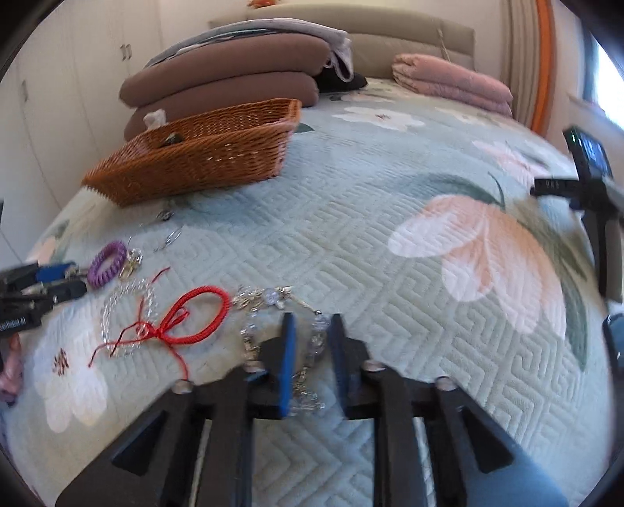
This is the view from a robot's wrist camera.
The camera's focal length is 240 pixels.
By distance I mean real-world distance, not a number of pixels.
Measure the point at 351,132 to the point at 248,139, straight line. Roughly 22.7 centimetres.
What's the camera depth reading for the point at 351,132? Roughly 34.5 centimetres.
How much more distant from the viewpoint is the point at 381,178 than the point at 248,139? Roughly 5.1 centimetres.
